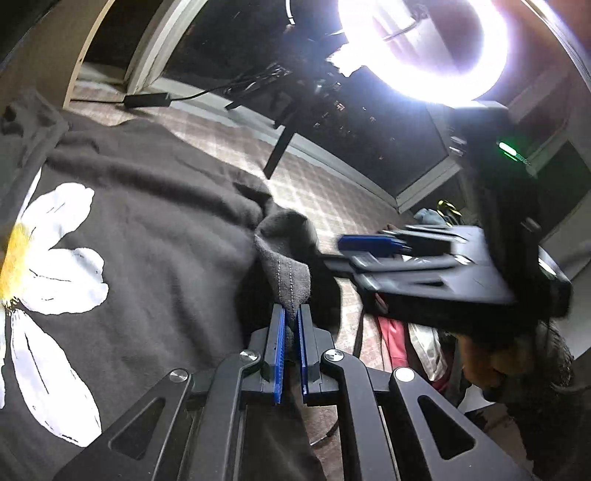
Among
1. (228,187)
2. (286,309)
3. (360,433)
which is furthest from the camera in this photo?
(228,187)

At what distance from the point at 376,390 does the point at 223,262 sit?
15.6cm

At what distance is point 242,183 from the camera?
250 millimetres

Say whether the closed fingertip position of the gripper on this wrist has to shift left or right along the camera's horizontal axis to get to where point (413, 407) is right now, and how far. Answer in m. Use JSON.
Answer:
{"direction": "right", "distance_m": 0.035}

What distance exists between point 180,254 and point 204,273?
0.99 inches

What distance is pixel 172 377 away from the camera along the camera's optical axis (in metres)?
0.061

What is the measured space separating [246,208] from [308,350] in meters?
0.178

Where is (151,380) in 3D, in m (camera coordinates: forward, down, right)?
(0.100, 0.079, -0.086)

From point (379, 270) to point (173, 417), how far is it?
0.112m

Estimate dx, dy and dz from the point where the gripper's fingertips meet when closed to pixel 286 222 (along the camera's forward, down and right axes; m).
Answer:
(0.013, -0.051, -0.004)

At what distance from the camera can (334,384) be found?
0.066 metres

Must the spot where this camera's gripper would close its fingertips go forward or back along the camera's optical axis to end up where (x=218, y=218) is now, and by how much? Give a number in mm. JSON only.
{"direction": "forward", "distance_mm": 80}

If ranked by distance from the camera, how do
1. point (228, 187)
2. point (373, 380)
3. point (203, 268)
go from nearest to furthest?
point (373, 380) < point (203, 268) < point (228, 187)

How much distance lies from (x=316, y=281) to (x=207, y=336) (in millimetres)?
86

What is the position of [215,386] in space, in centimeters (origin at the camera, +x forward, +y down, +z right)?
(6.0, 4.4, -2.5)

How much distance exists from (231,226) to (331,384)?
17.8 centimetres

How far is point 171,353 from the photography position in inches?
4.75

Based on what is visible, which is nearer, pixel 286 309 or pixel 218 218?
pixel 286 309

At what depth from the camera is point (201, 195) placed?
20.3 centimetres

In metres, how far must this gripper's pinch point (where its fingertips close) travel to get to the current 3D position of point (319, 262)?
0.031

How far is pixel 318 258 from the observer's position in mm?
135

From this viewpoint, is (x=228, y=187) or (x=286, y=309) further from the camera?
(x=228, y=187)

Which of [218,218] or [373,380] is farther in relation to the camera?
[218,218]

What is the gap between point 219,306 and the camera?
0.536ft

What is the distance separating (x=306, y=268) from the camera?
123 millimetres

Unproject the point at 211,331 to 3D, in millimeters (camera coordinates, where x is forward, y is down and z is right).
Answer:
(147, 59, -58)

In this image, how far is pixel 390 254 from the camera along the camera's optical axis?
14.6 centimetres
